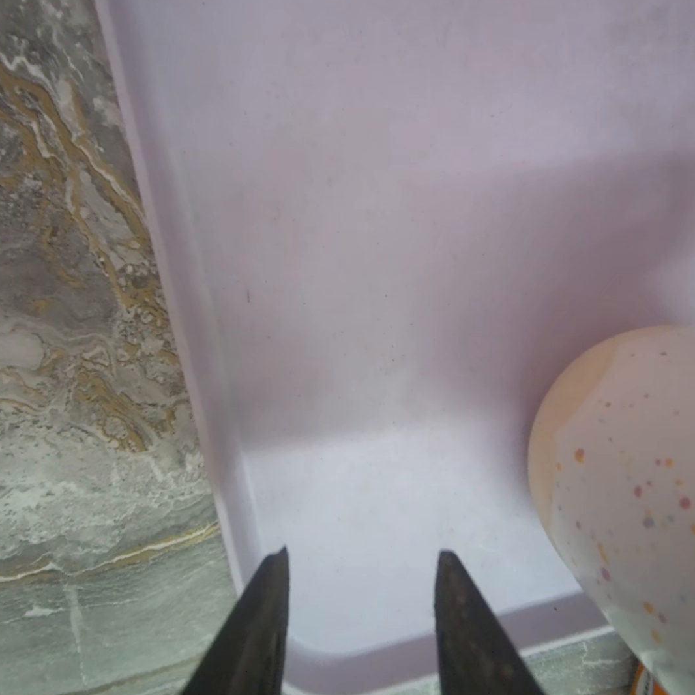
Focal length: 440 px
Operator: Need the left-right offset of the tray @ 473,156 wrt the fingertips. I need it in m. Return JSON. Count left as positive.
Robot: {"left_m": -0.036}
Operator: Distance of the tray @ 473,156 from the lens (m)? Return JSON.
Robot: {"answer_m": 0.142}
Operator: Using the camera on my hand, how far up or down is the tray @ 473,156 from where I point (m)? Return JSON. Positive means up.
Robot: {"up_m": 0.069}
